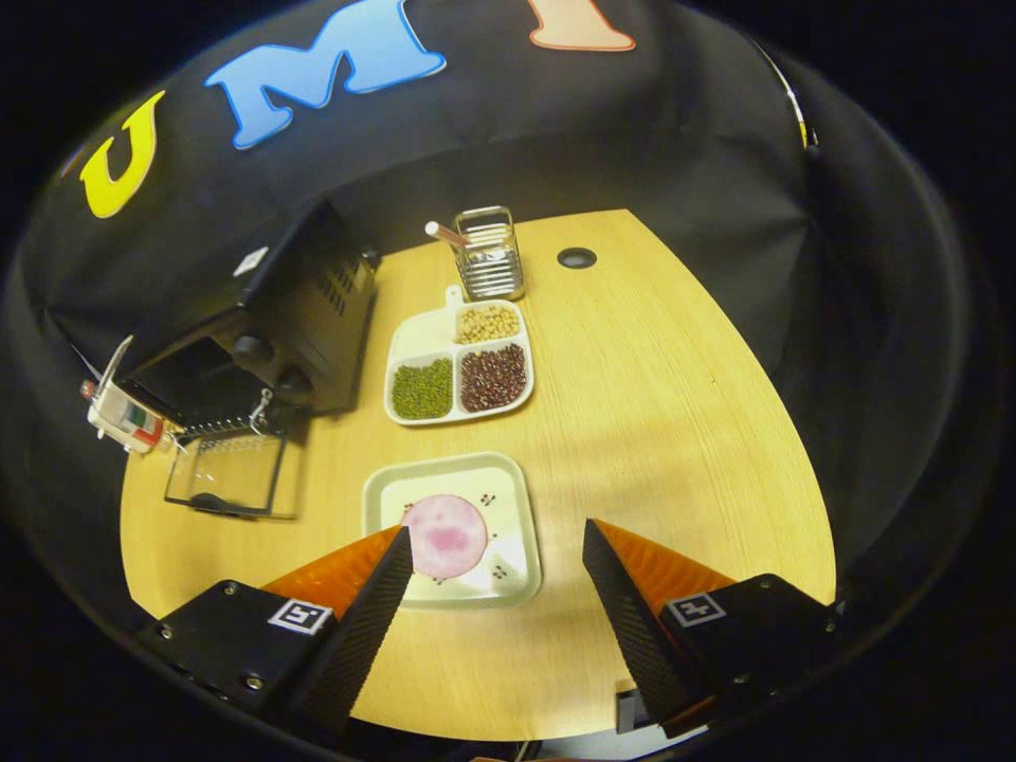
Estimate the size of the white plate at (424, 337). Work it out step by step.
True span: about 15.4 cm
Opposite edges: (388, 361), (530, 344)
Apparent span = sqrt((530 - 388)^2 + (361 - 344)^2) = 143 px
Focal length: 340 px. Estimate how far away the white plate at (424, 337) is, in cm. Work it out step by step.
Distance = focal length * true span / apparent span = 340 * 15.4 / 143 = 36.6 cm
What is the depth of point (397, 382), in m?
0.350
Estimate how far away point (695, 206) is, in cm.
43.4
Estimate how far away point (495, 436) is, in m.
0.303
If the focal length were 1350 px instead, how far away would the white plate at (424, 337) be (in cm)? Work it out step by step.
Distance = focal length * true span / apparent span = 1350 * 15.4 / 143 = 145.4 cm
